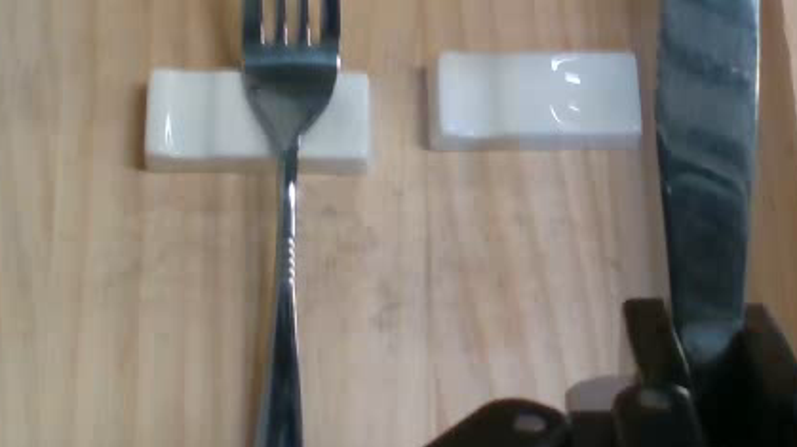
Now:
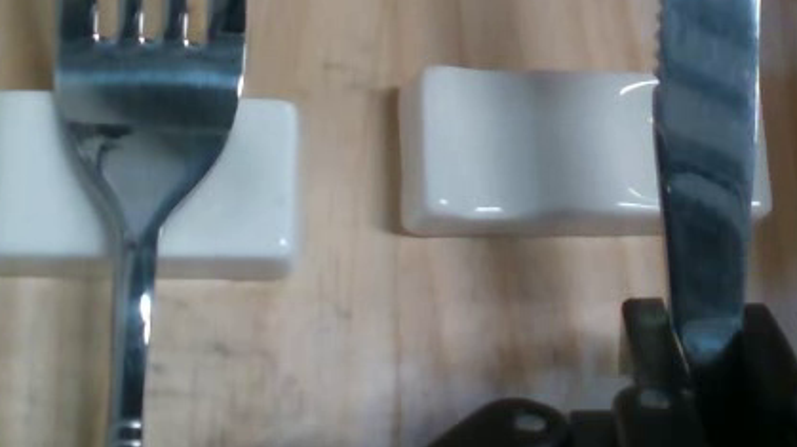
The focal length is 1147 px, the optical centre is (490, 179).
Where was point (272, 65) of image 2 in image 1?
[355, 55]
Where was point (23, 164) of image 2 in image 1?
[226, 110]
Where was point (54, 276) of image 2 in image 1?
[242, 173]
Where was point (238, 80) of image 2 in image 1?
[337, 62]
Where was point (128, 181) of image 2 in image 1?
[281, 117]
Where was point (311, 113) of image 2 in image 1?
[377, 81]
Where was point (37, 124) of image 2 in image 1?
[233, 87]
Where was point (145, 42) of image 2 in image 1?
[287, 43]
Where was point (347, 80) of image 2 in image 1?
[397, 63]
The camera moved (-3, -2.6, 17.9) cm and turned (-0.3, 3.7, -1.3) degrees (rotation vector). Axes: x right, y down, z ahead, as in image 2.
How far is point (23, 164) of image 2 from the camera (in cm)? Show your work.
In image 1: (226, 110)
Lens distortion: small
Without the rotation = (226, 110) rotated by (0.3, -3.7, 1.3) degrees = (148, 96)
Disparity in x = 148 − 23 = 125 px
Pixels from centre = 148 − 490 = -342 px
Depth = (focal length × move right − pixels from centre × move ahead) ÷ disparity = (1147 × (-3) − (-342) × 17.9) ÷ 125 = (-3441 − (-6121.8)) ÷ 125 = 2680.8 ÷ 125 = 21.4 cm
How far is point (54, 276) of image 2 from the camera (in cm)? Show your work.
In image 1: (242, 173)
Lens distortion: small
Without the rotation = (242, 173) rotated by (0.3, -3.7, 1.3) degrees = (164, 160)
Disparity in y = 160 − 276 = -116 px
Pixels from centre = 160 − 179 = -19 px
Depth = (focal length × move down − pixels from centre × move ahead) ÷ disparity = (1147 × (-2.6) − (-19) × 17.9) ÷ (-116) = (-2982.2 − (-340.1)) ÷ (-116) = -2642.1 ÷ (-116) = 22.8 cm
